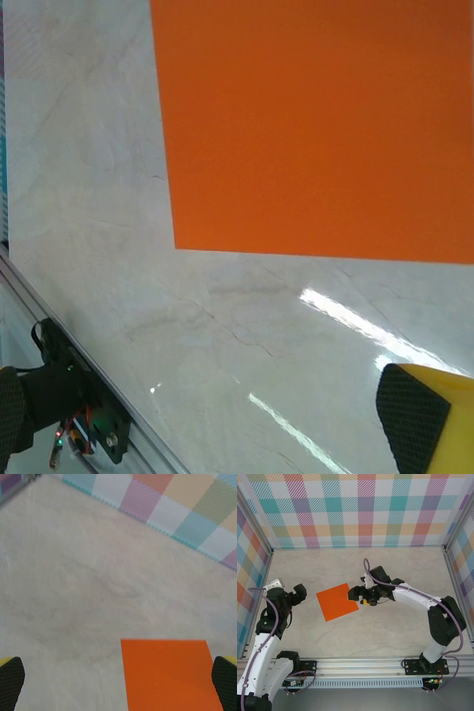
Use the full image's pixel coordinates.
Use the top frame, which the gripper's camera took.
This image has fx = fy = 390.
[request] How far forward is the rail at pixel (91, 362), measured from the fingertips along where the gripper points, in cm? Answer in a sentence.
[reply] Only counting the approach direction, the rail at pixel (91, 362) is forward of the fingertip plane by 26.4 cm.
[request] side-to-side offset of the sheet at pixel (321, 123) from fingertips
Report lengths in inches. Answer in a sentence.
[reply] The lateral offset of the sheet at pixel (321, 123) from the gripper fingertips is 2.4 in to the right.
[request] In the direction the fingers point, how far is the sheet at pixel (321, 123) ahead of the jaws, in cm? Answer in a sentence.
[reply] The forward offset of the sheet at pixel (321, 123) from the gripper's fingertips along the gripper's pointing direction is 13.1 cm.
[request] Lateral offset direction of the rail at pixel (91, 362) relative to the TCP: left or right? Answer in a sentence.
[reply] To bring the tool in line with the rail at pixel (91, 362), nudge it left.
